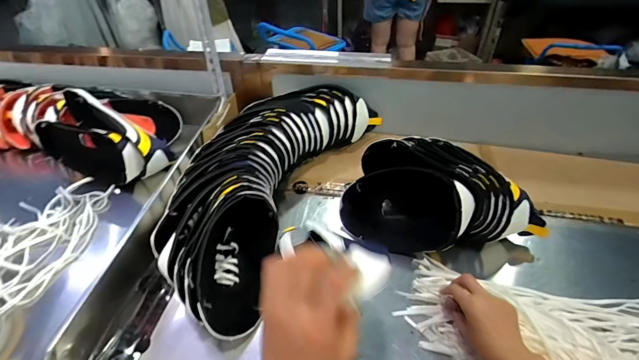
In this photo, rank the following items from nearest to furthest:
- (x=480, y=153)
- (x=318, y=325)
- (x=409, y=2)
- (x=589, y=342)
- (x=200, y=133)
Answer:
(x=318, y=325) → (x=589, y=342) → (x=200, y=133) → (x=480, y=153) → (x=409, y=2)

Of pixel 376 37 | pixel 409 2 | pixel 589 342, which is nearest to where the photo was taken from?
pixel 589 342

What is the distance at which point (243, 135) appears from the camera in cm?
66.5

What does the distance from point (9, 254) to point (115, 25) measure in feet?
7.310

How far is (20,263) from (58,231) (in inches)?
3.04

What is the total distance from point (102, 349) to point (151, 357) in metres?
0.072

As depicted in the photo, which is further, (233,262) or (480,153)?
(480,153)

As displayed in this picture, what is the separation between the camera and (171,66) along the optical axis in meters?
1.017

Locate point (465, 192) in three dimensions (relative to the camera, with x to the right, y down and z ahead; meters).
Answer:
(0.240, 0.021, 0.565)

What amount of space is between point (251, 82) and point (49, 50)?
688mm

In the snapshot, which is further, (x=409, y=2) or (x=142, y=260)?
(x=409, y=2)

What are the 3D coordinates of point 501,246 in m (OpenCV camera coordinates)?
(0.336, 0.124, 0.638)

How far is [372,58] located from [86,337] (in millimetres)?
764

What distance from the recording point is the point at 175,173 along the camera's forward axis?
26.53 inches

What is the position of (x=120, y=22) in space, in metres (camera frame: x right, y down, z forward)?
(-1.339, -1.061, 2.324)

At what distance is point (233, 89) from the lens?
0.877 meters

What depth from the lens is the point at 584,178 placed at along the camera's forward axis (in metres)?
0.786

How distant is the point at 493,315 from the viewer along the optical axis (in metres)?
0.441

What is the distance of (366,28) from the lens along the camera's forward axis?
271.7cm

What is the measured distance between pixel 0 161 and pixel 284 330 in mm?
1064

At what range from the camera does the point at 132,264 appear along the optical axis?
1.898ft

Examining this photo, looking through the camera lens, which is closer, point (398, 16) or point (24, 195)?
point (24, 195)

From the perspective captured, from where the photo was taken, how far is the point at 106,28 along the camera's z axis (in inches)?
93.76
